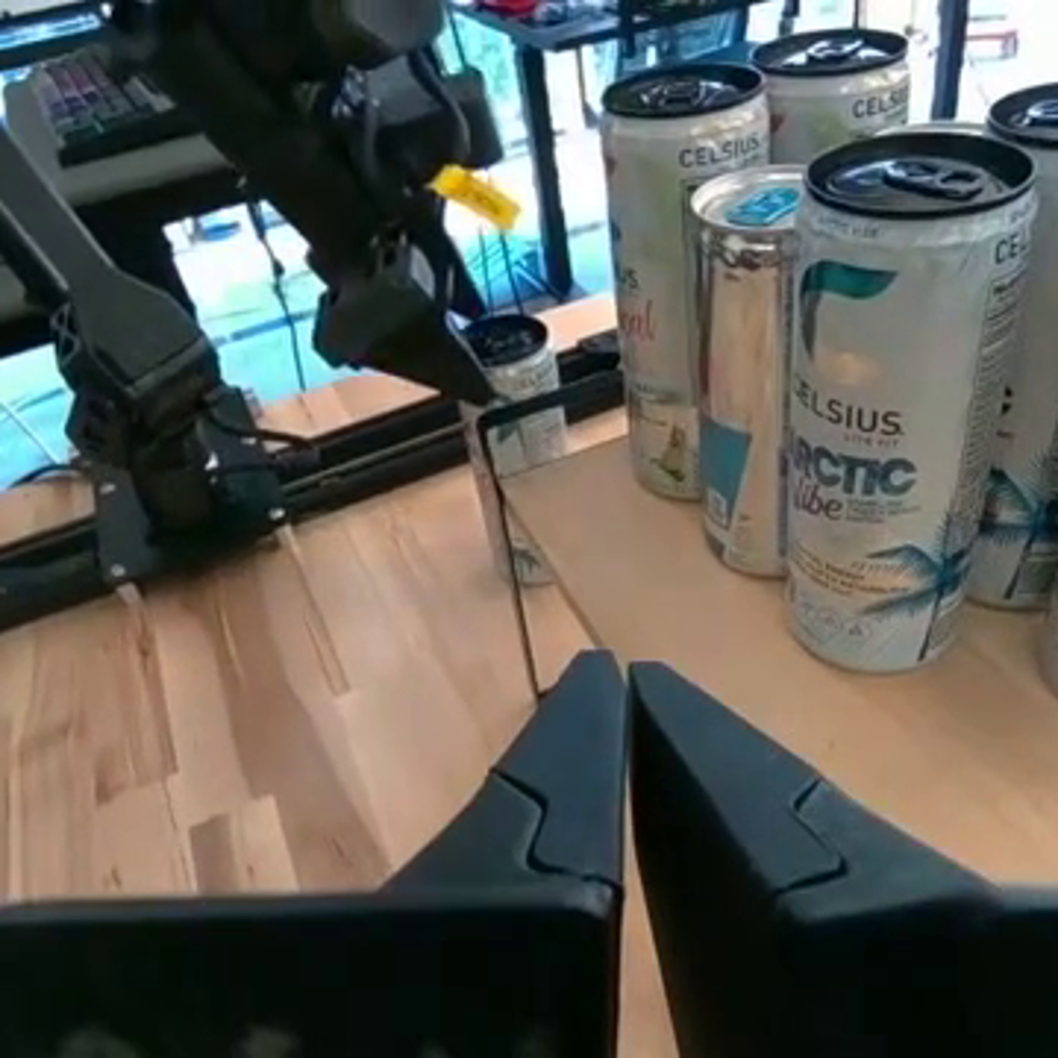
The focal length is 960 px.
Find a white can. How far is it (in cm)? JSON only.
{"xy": [833, 69], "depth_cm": 31.5}
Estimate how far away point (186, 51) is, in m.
0.380
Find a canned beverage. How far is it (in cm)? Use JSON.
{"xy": [689, 119], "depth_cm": 29.8}
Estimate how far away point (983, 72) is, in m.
3.394
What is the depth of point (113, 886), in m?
0.459
